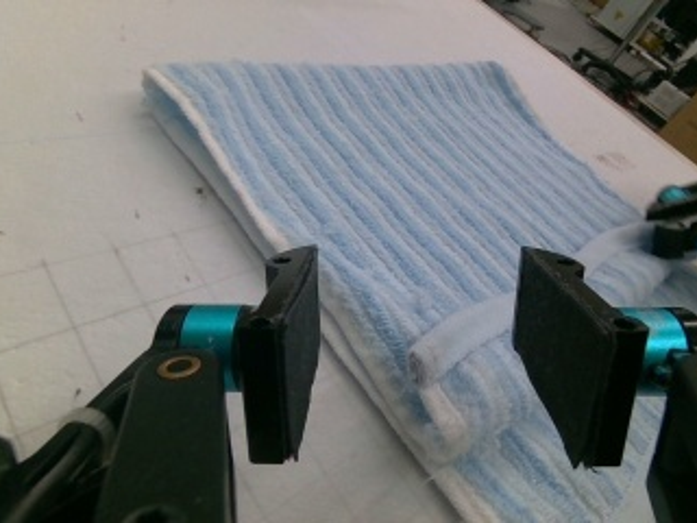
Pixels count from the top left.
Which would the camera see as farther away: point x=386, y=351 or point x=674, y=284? point x=674, y=284
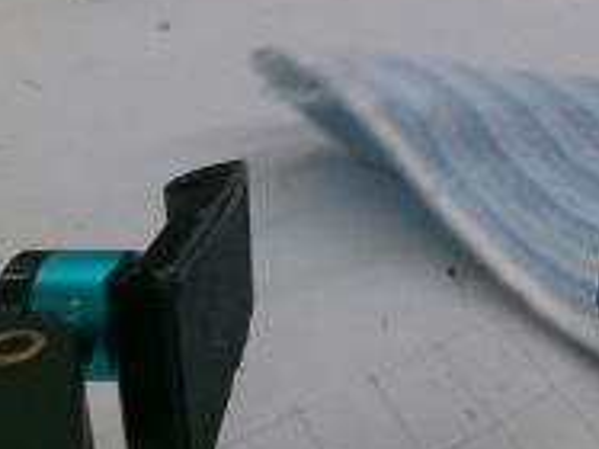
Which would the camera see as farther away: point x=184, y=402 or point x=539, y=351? point x=539, y=351
